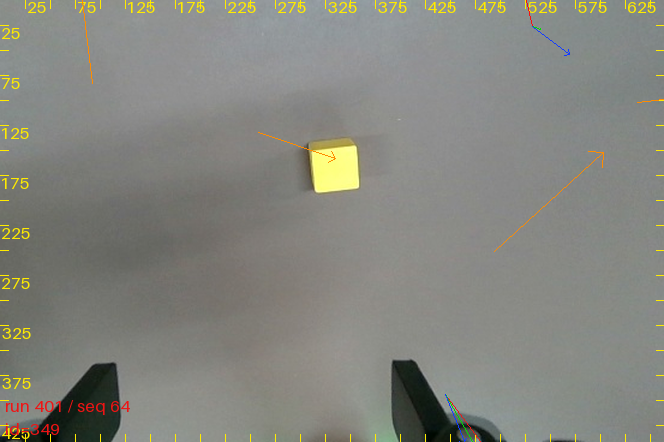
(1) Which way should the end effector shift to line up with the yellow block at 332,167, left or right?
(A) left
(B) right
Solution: B
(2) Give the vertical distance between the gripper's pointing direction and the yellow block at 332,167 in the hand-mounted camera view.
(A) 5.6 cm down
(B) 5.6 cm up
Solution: B
